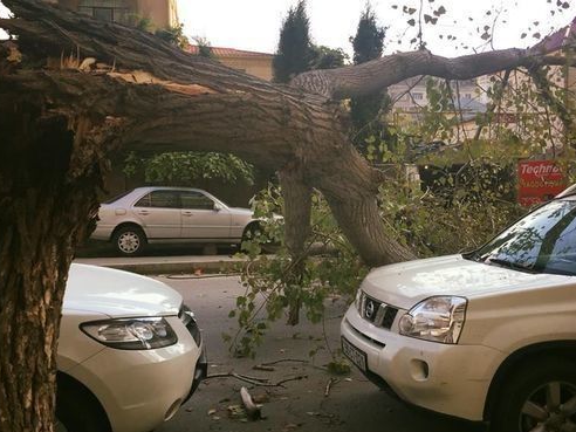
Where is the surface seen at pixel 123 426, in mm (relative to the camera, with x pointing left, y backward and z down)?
(842, -3341, 1078)

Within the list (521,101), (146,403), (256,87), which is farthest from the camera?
(521,101)

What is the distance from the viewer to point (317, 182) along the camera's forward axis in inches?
198

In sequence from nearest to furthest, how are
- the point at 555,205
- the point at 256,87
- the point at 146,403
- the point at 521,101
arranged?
the point at 146,403 → the point at 256,87 → the point at 555,205 → the point at 521,101

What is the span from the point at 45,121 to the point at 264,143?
77.2 inches

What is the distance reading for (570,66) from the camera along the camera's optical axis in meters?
5.93

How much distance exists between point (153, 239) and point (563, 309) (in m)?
11.0

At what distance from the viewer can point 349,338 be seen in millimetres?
4330

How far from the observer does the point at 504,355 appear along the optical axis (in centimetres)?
348

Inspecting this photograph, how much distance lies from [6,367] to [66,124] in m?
0.87

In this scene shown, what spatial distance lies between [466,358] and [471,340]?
104 mm

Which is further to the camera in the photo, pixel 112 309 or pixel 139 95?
pixel 112 309

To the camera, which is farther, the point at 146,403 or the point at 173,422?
the point at 173,422

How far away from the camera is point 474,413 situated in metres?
3.48

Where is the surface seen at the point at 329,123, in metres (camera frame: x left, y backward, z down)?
(-0.30, -4.66, -0.66)

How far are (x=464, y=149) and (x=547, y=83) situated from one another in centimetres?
98

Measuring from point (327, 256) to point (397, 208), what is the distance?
0.97 m

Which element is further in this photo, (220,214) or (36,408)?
(220,214)

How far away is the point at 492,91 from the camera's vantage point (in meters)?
6.11

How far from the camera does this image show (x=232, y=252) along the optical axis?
48.5 feet

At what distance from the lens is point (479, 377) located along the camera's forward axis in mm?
3465

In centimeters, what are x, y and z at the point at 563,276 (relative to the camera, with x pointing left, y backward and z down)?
(-161, -381, 36)

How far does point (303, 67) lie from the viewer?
21326 millimetres
